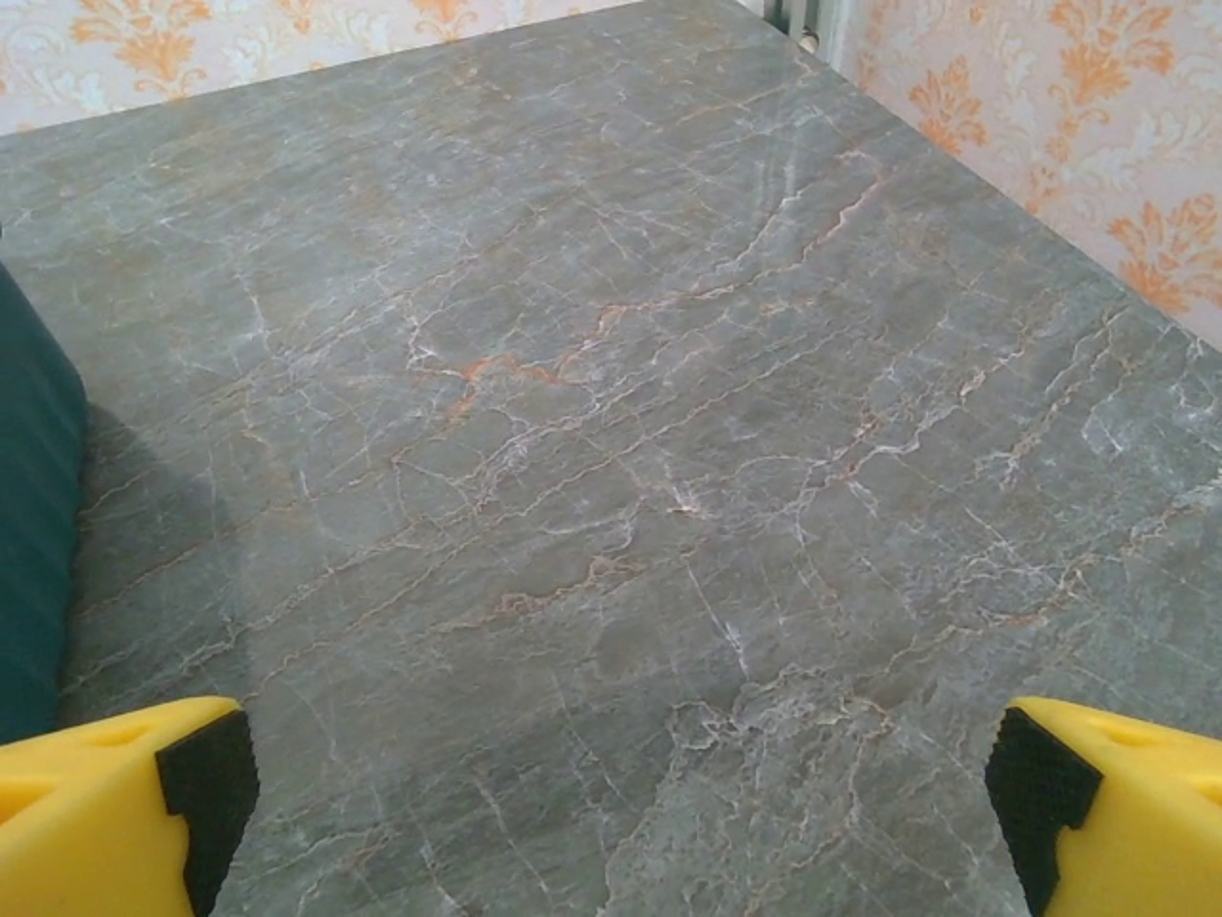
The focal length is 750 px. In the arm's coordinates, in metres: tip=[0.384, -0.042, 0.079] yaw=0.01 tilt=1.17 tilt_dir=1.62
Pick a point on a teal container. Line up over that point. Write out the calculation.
Teal container: pixel (44, 409)
Going straight down, the gripper lands at: (650, 859)
Error right in the picture ≈ -0.155 m
Error up in the picture ≈ 0.101 m
Picture right, in the arm's axes = (cos(yaw), sin(yaw)) = (cos(0.01), sin(0.01)) = (1.000, 0.010)
Picture up, in the arm's axes = (-sin(yaw), cos(yaw)) = (-0.010, 1.000)
Move = error right * picture right + error up * picture up = -0.155 * (1.000, 0.010) + 0.101 * (-0.010, 1.000) = (-0.156, 0.099) m
New position = tip + move = (0.384, -0.042) + (-0.156, 0.099) = (0.228, 0.057) m
Distance to move = sqrt((-0.156)^2 + 0.099^2) = 0.185 m
Lined up already (within 0.02 m)? 0.185 >= 0.02, so no
